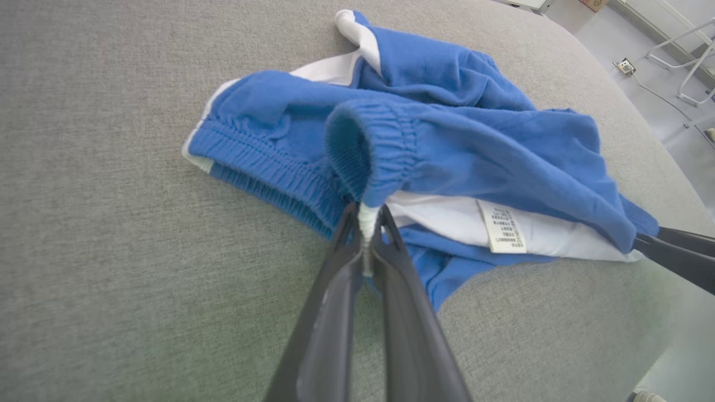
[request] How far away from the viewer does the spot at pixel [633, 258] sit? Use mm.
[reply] The estimated depth of the spot at pixel [633, 258] from the camera is 224 mm.
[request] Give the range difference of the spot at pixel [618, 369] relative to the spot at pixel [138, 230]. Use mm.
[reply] The additional distance from the camera to the spot at pixel [618, 369], beyond the spot at pixel [138, 230], is 64 mm.
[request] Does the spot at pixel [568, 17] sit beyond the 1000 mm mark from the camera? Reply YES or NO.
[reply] YES
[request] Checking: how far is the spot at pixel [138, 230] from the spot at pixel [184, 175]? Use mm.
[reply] The real-world distance between the spot at pixel [138, 230] and the spot at pixel [184, 175] is approximately 30 mm.
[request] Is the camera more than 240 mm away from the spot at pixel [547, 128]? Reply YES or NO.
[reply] NO
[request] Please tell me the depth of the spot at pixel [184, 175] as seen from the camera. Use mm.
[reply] The spot at pixel [184, 175] sits 128 mm from the camera.
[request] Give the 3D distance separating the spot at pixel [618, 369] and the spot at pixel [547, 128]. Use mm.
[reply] The estimated distance from the spot at pixel [547, 128] to the spot at pixel [618, 369] is 177 mm.
